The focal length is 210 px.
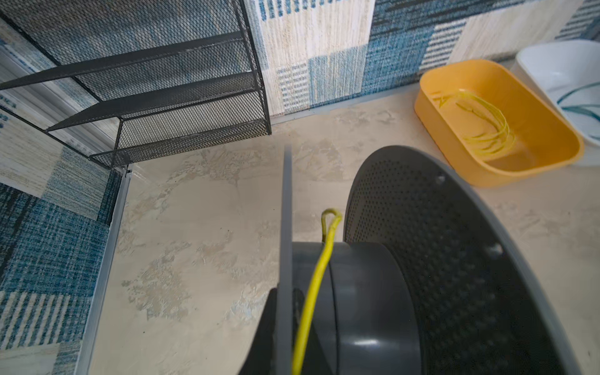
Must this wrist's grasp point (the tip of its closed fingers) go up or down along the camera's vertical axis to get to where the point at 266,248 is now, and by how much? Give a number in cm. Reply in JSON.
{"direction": "down", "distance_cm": 6.1}

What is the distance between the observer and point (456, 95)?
45.9 centimetres

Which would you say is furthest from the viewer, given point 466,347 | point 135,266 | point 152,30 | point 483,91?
point 483,91

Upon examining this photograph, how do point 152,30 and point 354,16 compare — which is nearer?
point 152,30

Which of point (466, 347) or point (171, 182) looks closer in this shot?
point (466, 347)

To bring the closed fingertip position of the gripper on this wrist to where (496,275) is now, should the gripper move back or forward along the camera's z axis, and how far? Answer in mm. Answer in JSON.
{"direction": "back", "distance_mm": 21}

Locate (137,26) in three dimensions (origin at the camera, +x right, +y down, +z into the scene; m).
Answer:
(-0.250, -0.241, 0.348)

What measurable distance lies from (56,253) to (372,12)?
0.718 meters

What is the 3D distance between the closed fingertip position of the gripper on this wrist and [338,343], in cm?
3.2

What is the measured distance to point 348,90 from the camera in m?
0.523

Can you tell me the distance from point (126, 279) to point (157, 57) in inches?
14.21

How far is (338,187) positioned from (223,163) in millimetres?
257

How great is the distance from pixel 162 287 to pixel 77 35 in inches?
16.45

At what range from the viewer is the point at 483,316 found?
3.00 inches

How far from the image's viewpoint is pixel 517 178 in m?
0.325

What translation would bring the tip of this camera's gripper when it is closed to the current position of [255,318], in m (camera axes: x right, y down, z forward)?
(-0.049, 0.150, 0.233)

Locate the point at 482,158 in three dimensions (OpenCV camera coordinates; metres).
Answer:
(0.367, -0.040, 0.394)

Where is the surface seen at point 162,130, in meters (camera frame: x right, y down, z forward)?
(-0.295, -0.112, 0.492)

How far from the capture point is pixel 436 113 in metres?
0.387

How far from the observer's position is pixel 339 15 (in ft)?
1.273

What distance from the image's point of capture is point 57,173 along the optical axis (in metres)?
0.411

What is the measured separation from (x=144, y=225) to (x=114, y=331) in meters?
0.171

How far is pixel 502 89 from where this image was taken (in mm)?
409

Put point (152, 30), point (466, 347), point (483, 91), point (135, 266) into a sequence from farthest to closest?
point (483, 91) → point (135, 266) → point (152, 30) → point (466, 347)

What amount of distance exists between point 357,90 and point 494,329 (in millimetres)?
532

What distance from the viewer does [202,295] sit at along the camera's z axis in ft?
1.161

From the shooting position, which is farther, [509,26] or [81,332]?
[509,26]
